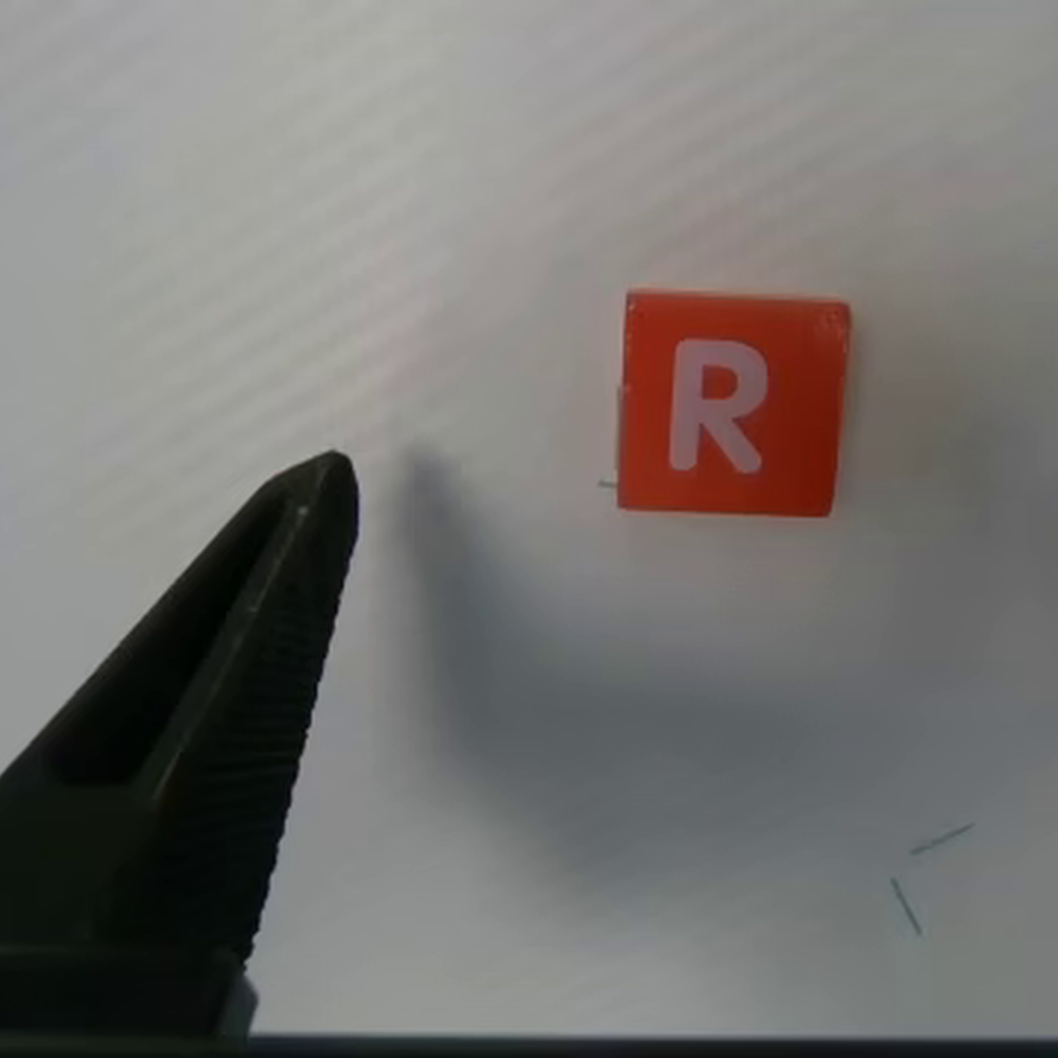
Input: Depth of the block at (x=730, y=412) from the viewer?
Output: About 12.6 centimeters
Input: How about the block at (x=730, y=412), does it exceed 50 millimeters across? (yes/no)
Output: No
